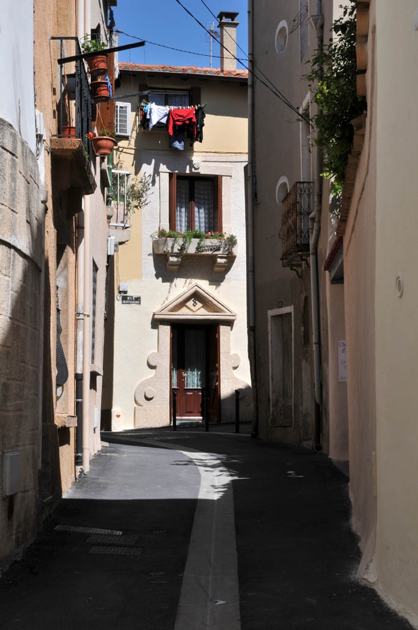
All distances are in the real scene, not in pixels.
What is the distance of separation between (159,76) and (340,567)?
20.1 m

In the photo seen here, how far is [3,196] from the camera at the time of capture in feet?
19.2

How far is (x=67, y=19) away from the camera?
424 inches

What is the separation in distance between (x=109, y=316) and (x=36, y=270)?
16198 mm

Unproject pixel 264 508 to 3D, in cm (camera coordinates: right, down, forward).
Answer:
(54, 189, 852)

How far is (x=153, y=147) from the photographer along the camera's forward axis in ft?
78.6

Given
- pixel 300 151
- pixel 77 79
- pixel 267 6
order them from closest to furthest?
1. pixel 77 79
2. pixel 300 151
3. pixel 267 6

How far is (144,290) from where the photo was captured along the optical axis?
2339cm

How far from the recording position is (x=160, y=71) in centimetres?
2388

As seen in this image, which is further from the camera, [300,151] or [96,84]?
[300,151]

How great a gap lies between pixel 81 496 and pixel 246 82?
17.5 metres

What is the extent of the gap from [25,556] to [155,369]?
17.0 meters

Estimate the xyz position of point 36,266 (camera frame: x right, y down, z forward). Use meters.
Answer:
(-1.39, -0.39, 7.00)

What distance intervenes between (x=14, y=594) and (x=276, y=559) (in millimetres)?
1994

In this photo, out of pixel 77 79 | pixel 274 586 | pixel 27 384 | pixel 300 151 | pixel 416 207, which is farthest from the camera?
pixel 300 151

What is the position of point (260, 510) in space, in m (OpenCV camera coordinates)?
(0.50, 1.89, 8.43)

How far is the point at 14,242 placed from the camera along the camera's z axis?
6098 mm

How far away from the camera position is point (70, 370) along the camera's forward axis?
10.3 meters

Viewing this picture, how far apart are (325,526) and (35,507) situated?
248 cm

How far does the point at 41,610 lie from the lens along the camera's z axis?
4973 mm

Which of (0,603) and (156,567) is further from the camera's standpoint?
(156,567)

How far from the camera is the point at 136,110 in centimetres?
2398
